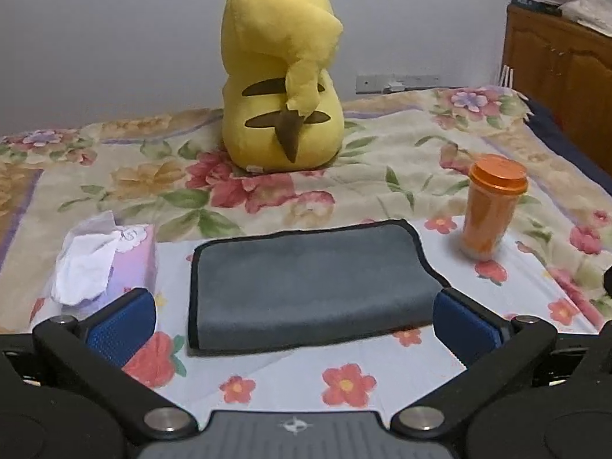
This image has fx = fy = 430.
Tell me the distance from the viewpoint to the dark grey towel at column 285, row 289.
(A) 241mm
(B) 2183mm
(C) 502mm
(D) 1047mm
-> (C)
Between the yellow plush toy at column 281, row 31 and the tissue box at column 134, row 261, which is nearer the lens?
(A) the tissue box
(B) the yellow plush toy
-> (A)
Could you tell me how far apart the yellow plush toy at column 281, row 31 and the tissue box at column 134, row 261 really are?
(A) 308mm
(B) 433mm
(C) 220mm
-> (B)
How far back from the lens is the orange cup at column 497, row 179?
(A) 113mm
(B) 304mm
(C) 185mm
(D) 500mm
-> (D)
How long is the dark grey towel at column 285, row 289 physically?
(A) 301mm
(B) 137mm
-> (A)
